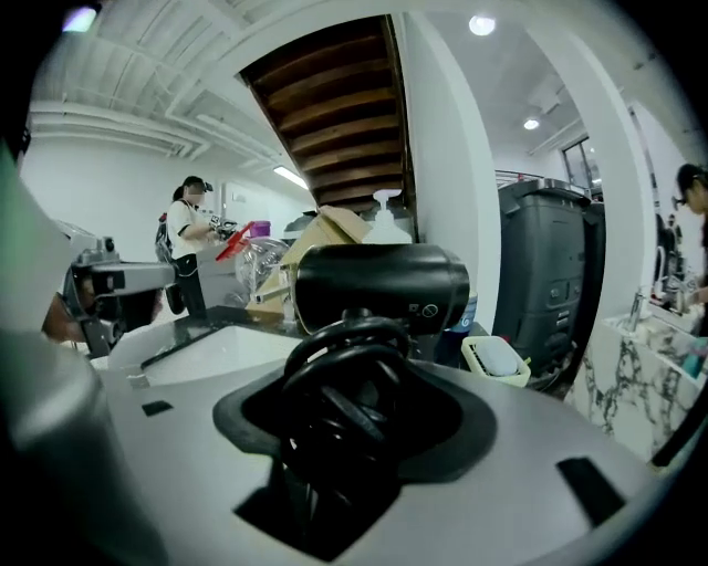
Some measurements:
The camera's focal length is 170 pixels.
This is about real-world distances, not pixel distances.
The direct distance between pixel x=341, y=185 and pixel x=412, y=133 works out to 109.0 cm.
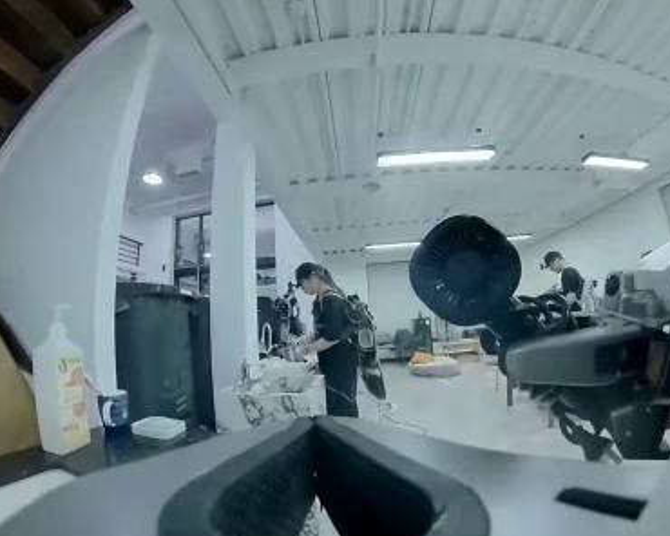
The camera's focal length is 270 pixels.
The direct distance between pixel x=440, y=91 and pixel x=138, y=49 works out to 223.0 cm.
